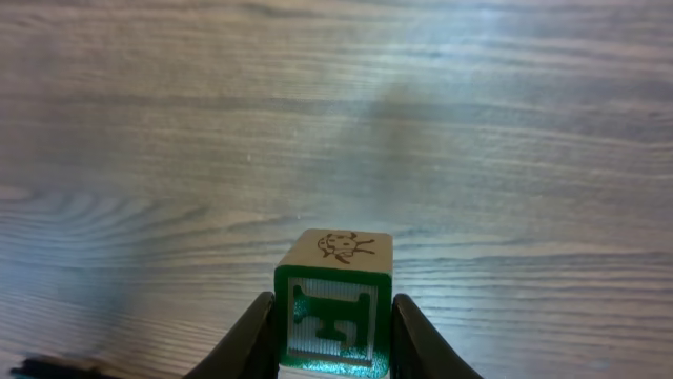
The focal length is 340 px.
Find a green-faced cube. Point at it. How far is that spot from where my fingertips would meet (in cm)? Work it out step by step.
Where the fingertips would meet: at (332, 313), depth ~ 9.5 cm
Green-faced cube: at (332, 278), depth ~ 8.5 cm
Forward = object depth - fingertip depth = 8.5 - 9.5 = -1.0 cm
Right of the fingertips ~ 0.0 cm
Down from the fingertips ~ -1.2 cm
Distance = sqrt(forward**2 + right**2 + down**2) = sqrt((-1.0)**2 + 0.0**2 + (-1.2)**2) = 1.6 cm
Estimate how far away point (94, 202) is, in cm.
31.5
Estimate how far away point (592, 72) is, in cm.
21.0
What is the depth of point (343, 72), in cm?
24.0
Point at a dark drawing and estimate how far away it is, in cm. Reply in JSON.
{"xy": [340, 245], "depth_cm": 10.0}
